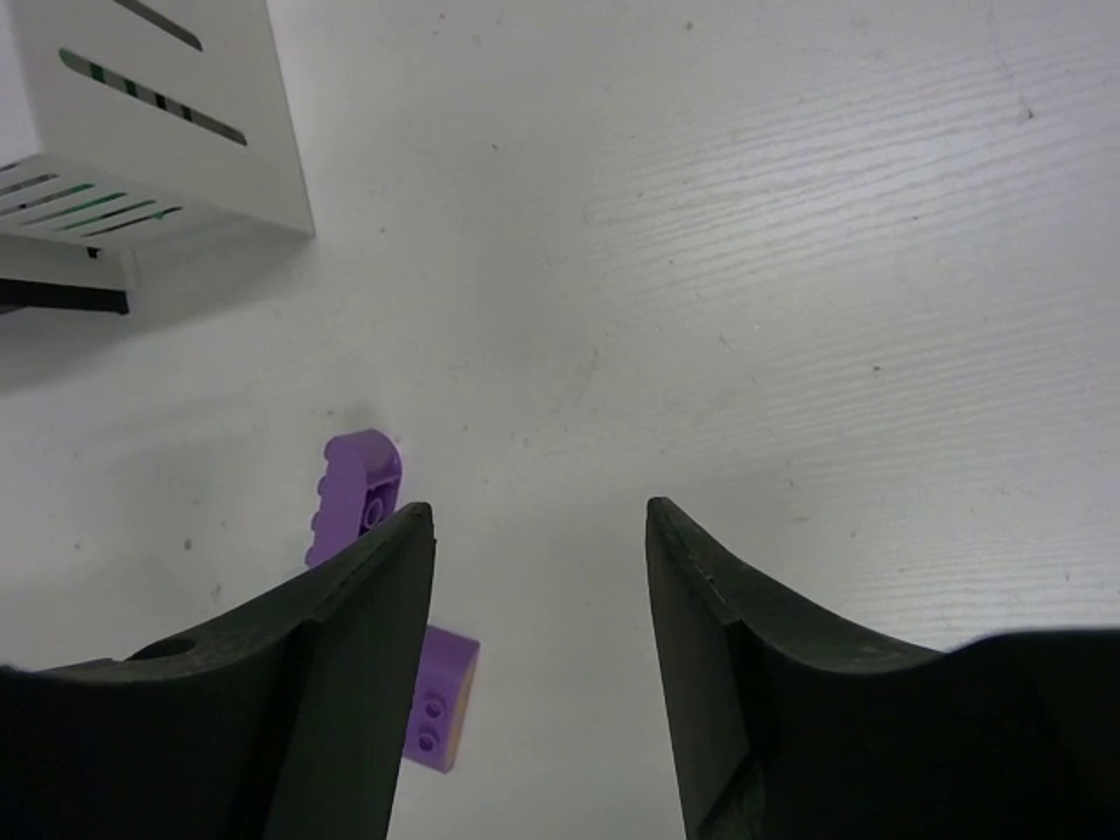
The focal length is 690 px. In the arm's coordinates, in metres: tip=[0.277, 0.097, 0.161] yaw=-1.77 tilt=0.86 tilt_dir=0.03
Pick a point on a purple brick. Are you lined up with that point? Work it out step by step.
Purple brick: at (448, 657)
Where the gripper would land, going straight down: (640, 458)
Offset right in the picture ≈ -0.083 m
Offset up in the picture ≈ -0.086 m
Picture right, in the arm's axes = (cos(yaw), sin(yaw)) = (cos(-1.77), sin(-1.77)) = (-0.198, -0.980)
Picture up, in the arm's axes = (-sin(yaw), cos(yaw)) = (0.980, -0.198)
Move = offset right * picture right + offset up * picture up = -0.083 * (-0.198, -0.980) + (-0.086) * (0.980, -0.198) = (-0.068, 0.098) m
Goal = tip + move = (0.277, 0.097) + (-0.068, 0.098) = (0.209, 0.195) m
Distance to move = sqrt((-0.068)^2 + 0.098^2) = 0.119 m
Lined up (within 0.02 m)? 0.119 >= 0.02, so no
